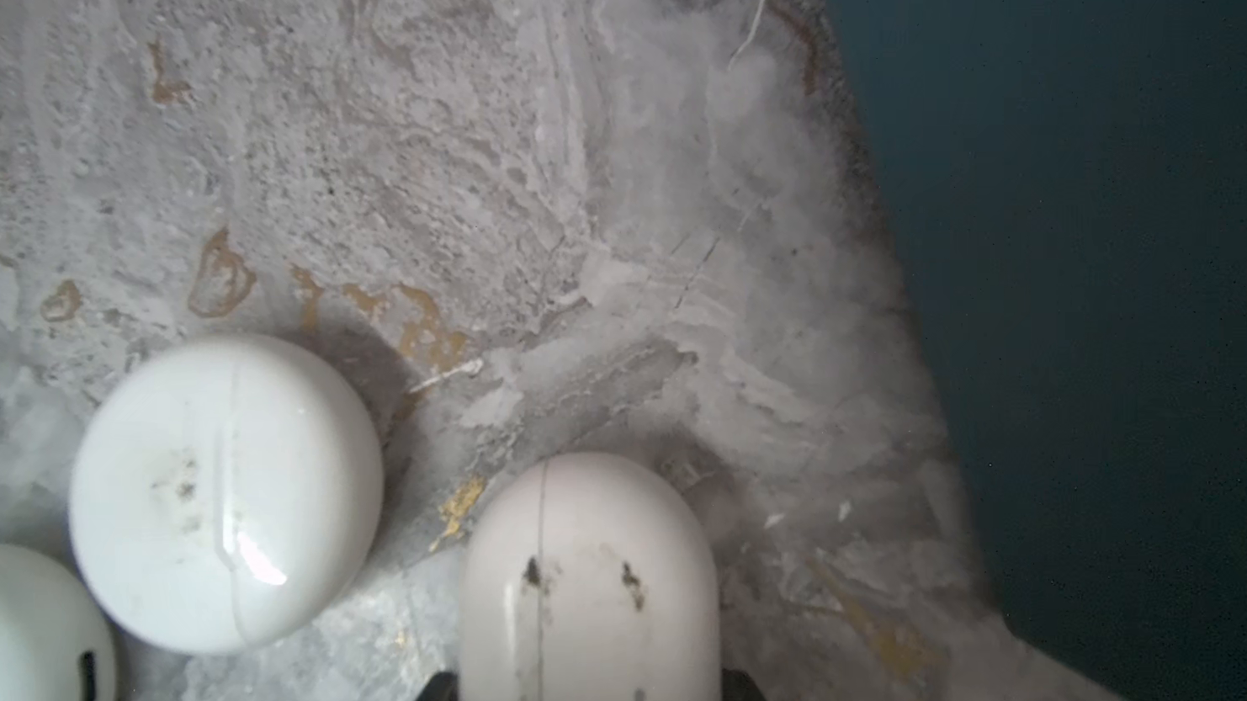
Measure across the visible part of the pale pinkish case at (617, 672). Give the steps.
Physical size ≈ 3.7 cm
Edges: (459, 672), (721, 672)
Size in pixels = 721 - 459 = 262 px
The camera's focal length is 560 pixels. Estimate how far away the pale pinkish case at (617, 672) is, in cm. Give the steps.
Depth = focal length * physical size / size in pixels = 560 * 3.7 / 262 = 7.9 cm
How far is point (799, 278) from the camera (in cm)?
10.6
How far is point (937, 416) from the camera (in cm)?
10.1
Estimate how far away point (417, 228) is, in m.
0.112
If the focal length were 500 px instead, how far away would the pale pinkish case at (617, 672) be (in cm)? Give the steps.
Depth = focal length * physical size / size in pixels = 500 * 3.7 / 262 = 7.1 cm
